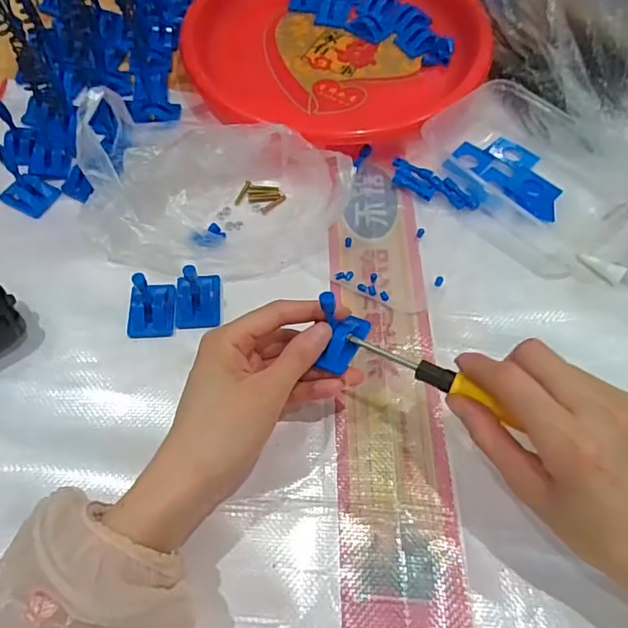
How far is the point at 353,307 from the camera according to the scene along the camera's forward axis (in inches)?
16.14

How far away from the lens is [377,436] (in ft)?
1.175

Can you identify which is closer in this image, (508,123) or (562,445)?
(562,445)

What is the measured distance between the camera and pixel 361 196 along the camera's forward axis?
463 mm

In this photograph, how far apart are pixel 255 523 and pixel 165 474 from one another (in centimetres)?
8.7

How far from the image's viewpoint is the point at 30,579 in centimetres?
23.6

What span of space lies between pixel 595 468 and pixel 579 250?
0.784 feet

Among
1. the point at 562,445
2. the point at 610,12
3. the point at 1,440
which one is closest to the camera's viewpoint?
the point at 562,445

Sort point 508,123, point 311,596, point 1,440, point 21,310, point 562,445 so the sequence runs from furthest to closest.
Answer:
point 508,123
point 21,310
point 1,440
point 311,596
point 562,445

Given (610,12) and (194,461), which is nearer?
(194,461)

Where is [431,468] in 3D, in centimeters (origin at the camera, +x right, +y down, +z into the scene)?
(7.7, 10.2, 35.1)

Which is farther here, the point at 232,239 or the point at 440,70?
the point at 440,70

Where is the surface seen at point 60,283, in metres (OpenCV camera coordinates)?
(-0.207, -0.025, 0.416)

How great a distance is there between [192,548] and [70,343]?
0.178 metres

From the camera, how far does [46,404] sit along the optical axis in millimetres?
362

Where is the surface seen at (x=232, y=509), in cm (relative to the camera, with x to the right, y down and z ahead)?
(-5.2, 12.5, 33.4)

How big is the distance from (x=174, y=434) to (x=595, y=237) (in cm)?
37.5

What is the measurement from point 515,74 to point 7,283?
502 mm

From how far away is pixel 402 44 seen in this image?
558mm

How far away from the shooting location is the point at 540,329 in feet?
1.338

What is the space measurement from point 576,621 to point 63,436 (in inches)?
13.33

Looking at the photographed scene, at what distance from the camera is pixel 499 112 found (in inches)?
20.43

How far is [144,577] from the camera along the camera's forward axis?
0.255m
